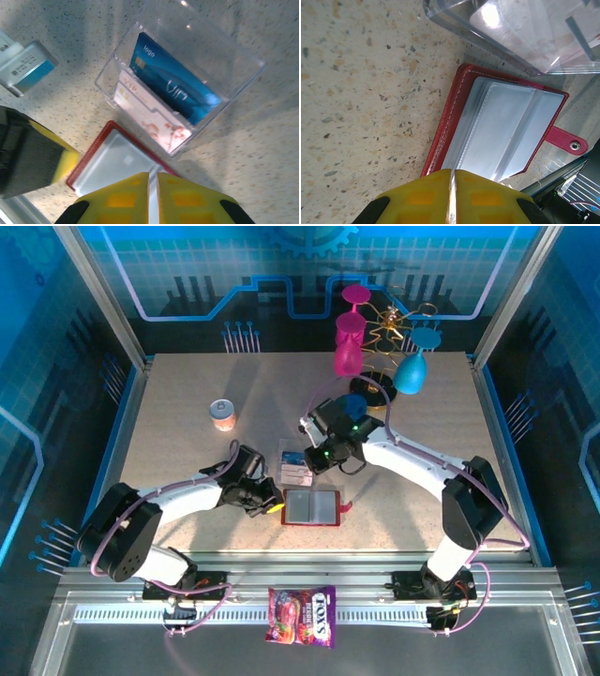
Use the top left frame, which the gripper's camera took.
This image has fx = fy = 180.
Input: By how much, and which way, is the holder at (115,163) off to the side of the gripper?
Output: About 42 millimeters to the left.
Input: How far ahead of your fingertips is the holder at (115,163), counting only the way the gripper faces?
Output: 94 millimeters forward.
